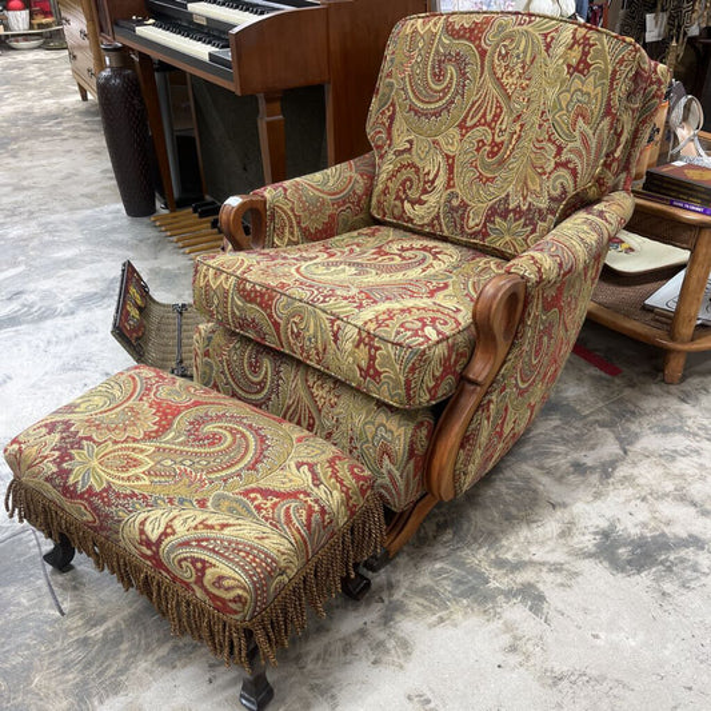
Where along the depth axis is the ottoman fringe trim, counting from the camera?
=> 6 ft
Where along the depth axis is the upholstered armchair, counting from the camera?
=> 8 ft
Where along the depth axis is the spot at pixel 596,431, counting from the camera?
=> 8 ft
